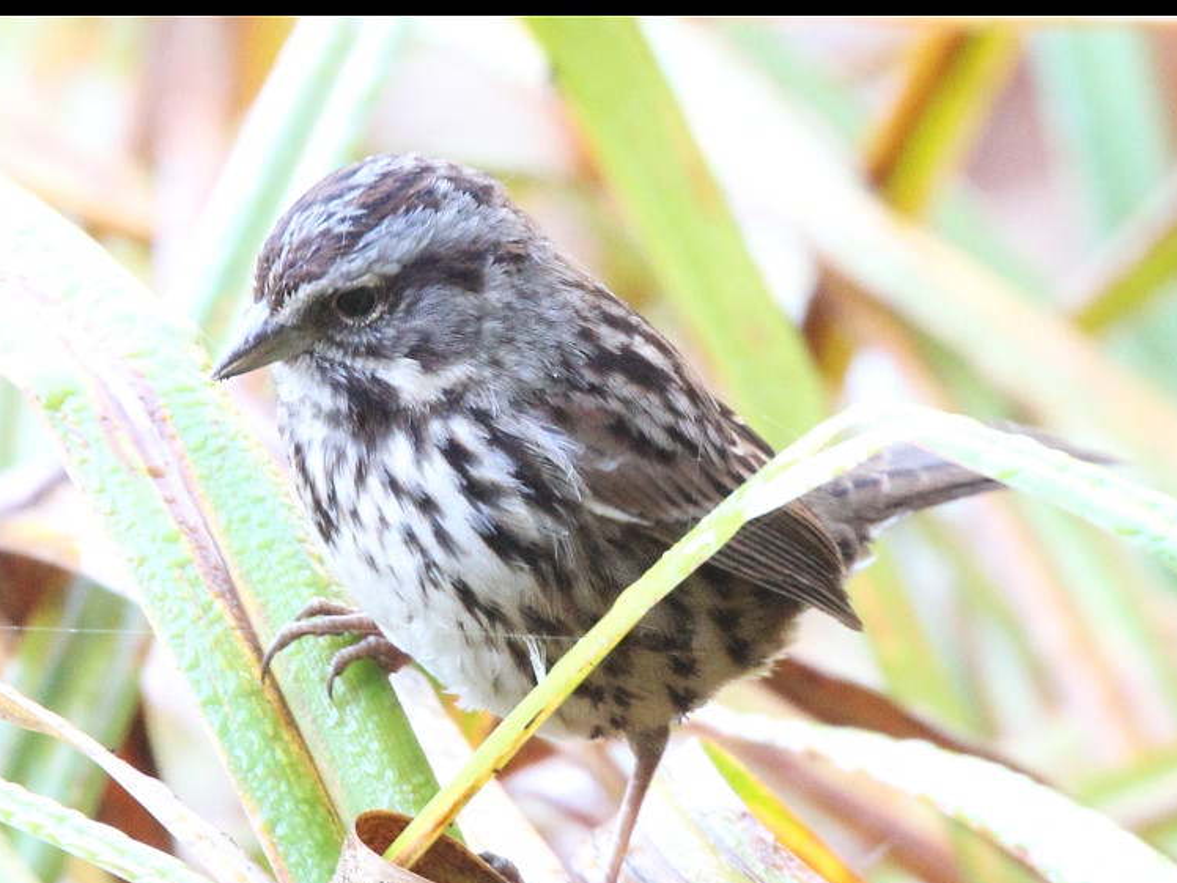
So how far is pixel column 164, row 376 from the bird @ column 527, row 469 (millimetres)?

~57mm

Compute the depth of the bird @ column 527, row 469 in camera coordinates. [millimetres]

The bird @ column 527, row 469 sits about 325mm away.

Can you tell if pixel column 658, row 151 is more than 260mm away from the camera? (yes/no)

Yes

If I'm looking through this camera, how far away is pixel column 164, row 376 (millimetres)?

Maybe 293mm.

Estimate how far from the lens pixel column 353, row 460 is. [millimetres]

322mm or so.

what depth is pixel column 408, row 528 at
[millimetres]

It's about 320mm away.

What distance is there between pixel column 353, row 460 and pixel column 658, row 151 (millimetres)?

I'd say 99mm.

